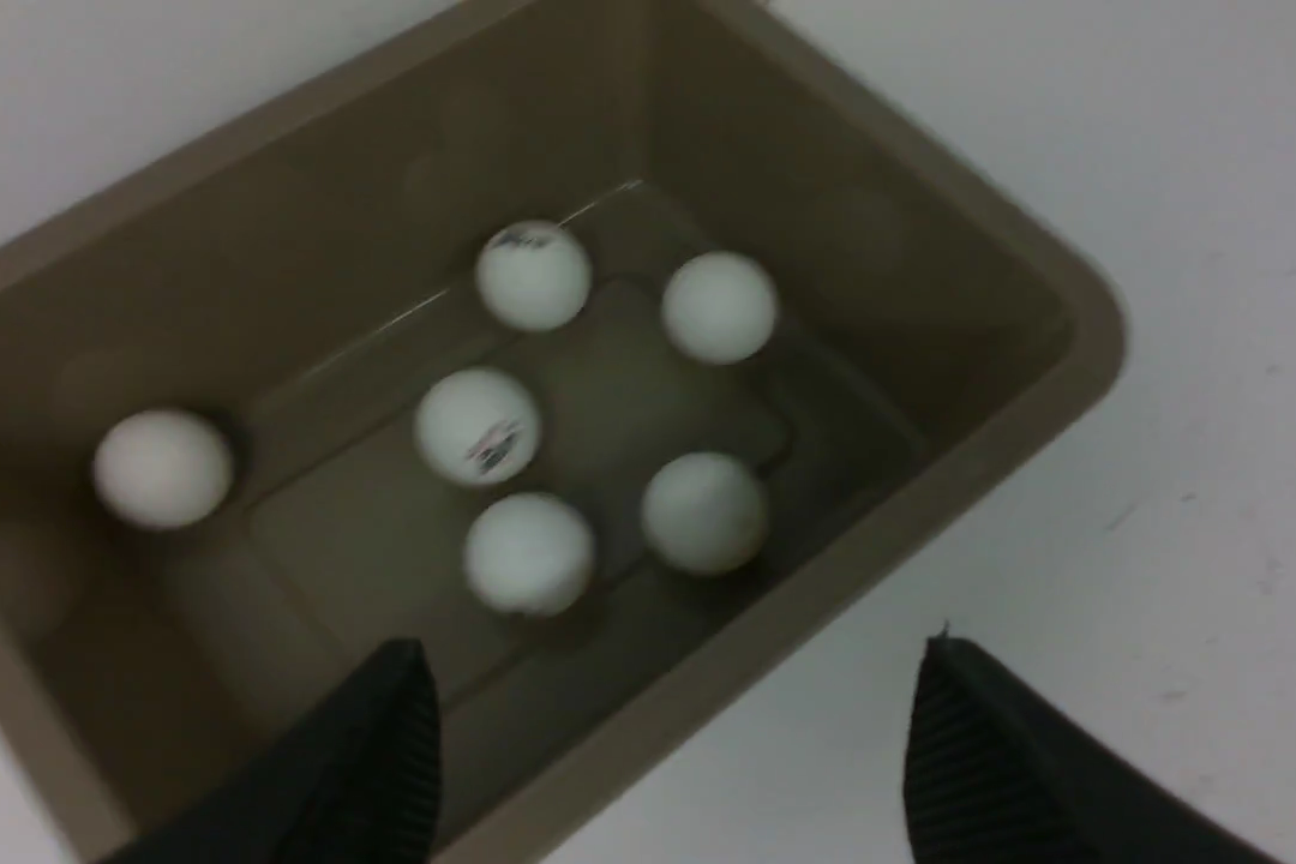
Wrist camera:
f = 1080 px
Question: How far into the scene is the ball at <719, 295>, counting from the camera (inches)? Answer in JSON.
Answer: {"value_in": 14.2}

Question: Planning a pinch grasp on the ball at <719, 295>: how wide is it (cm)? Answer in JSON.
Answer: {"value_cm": 3.8}

